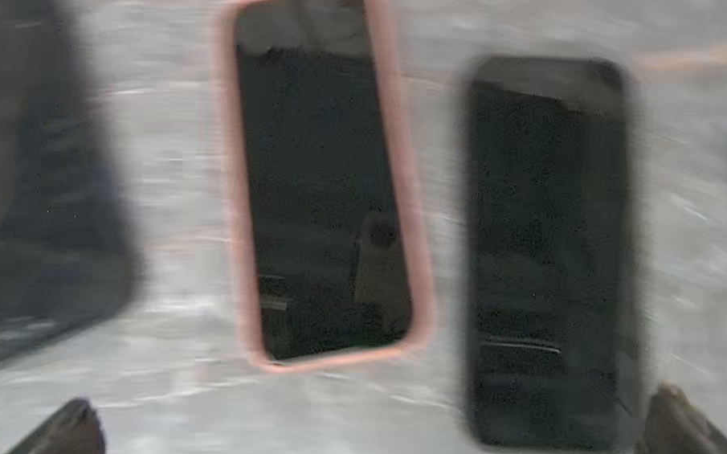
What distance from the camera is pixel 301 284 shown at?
0.231 meters

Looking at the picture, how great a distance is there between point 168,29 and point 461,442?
21.1 centimetres

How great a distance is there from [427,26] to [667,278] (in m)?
0.145

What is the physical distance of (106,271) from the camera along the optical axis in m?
0.241

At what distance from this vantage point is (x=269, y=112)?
0.233m

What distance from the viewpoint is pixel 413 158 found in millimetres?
241

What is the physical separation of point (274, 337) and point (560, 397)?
0.116 meters

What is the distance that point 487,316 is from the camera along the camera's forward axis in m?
0.230

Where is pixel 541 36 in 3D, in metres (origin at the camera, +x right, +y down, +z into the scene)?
(0.083, -0.083, 0.241)

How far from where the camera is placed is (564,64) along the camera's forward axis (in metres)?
0.228

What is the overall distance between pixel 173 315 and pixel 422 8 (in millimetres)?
168

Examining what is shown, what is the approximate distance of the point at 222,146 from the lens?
243mm

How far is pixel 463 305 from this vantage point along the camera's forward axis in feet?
0.776

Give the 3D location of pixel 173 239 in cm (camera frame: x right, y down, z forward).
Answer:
(-8.2, 0.3, 24.2)

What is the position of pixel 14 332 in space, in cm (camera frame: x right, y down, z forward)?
(-14.6, 3.9, 24.1)

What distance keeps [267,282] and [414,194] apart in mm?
71

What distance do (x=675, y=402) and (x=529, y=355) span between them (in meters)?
0.135

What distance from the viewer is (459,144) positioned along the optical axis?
23.5 centimetres
